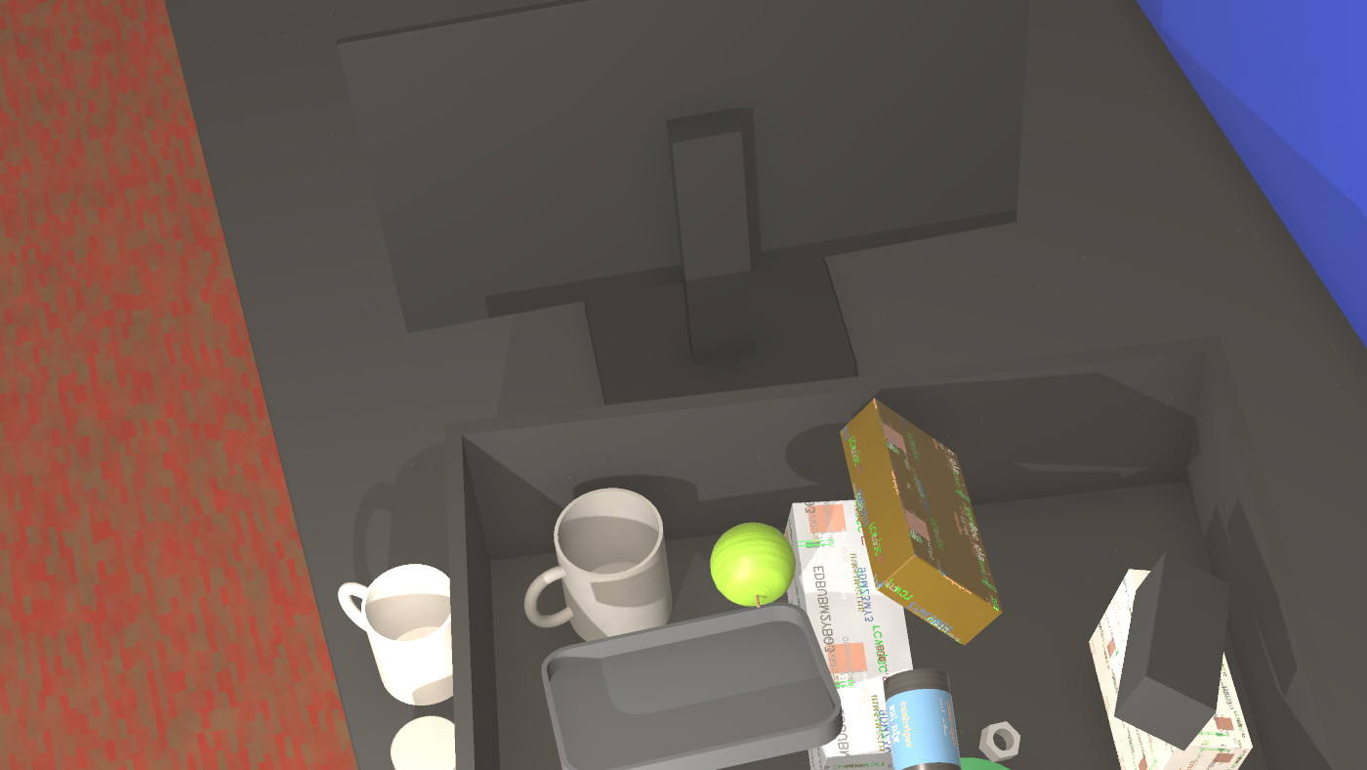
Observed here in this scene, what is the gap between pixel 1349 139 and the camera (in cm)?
192.6

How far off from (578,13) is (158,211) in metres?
1.680

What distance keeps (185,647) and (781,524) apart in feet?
3.747

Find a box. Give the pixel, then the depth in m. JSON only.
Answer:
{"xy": [1174, 652], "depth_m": 1.617}

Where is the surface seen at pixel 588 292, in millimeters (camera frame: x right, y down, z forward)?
(-80, -78, 1975)

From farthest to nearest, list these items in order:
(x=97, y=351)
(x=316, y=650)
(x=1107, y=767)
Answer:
(x=97, y=351)
(x=316, y=650)
(x=1107, y=767)

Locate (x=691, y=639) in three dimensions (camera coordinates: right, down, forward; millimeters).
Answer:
(6, 186, 1719)

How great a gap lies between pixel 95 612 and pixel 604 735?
4.546 ft

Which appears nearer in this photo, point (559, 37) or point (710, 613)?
point (559, 37)

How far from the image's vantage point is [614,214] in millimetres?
1909

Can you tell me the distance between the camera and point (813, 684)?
5.454ft

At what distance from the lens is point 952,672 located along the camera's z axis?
1.826 m

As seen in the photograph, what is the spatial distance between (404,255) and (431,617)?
292mm

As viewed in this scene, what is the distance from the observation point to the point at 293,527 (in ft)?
9.582

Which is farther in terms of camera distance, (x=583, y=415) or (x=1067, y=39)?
(x=1067, y=39)

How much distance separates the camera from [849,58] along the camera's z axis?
5.986 ft

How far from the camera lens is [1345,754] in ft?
5.150

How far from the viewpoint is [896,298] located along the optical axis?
6.814ft
